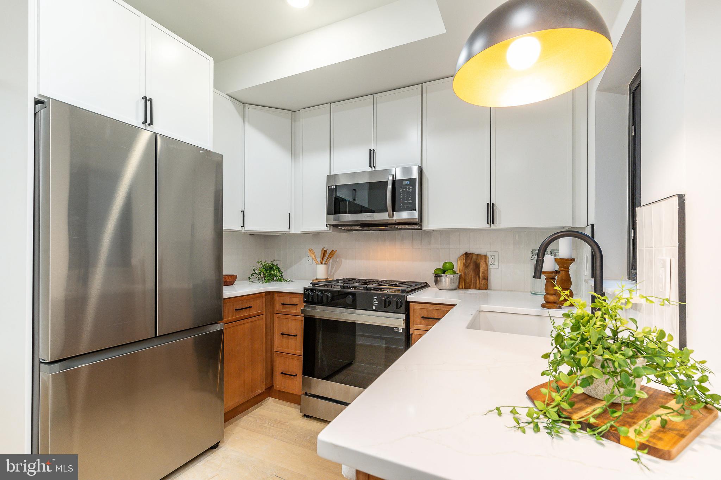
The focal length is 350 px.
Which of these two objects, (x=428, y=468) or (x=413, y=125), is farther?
(x=413, y=125)

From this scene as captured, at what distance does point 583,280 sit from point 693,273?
1.48 metres

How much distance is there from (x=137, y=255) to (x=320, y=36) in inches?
71.2

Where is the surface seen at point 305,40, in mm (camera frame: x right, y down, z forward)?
(-385, -1395, 2414)

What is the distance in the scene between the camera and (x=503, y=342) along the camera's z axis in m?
1.09

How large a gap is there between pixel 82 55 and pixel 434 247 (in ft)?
7.85

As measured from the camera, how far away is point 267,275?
3113mm

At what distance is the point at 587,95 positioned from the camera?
2076mm

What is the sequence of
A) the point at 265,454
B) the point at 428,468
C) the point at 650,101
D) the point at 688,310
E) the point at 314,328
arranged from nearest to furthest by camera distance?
the point at 428,468
the point at 688,310
the point at 650,101
the point at 265,454
the point at 314,328

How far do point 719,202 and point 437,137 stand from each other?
1.87m

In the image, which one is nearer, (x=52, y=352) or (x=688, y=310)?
(x=688, y=310)

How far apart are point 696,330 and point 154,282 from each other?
200 centimetres

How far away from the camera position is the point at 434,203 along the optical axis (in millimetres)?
2521

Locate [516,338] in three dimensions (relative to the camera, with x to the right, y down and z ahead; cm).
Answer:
(52, 33, 115)

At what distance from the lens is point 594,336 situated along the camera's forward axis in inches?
22.5

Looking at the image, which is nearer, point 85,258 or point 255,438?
point 85,258

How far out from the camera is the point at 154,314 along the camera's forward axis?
1694 millimetres

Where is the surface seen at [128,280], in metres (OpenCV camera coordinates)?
(-1.06, 0.19, 1.58)

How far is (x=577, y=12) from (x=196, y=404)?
2.27 m

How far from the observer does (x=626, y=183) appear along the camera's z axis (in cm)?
175

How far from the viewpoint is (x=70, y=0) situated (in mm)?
1442

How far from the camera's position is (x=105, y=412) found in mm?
1499

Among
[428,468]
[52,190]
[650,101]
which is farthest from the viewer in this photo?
[52,190]
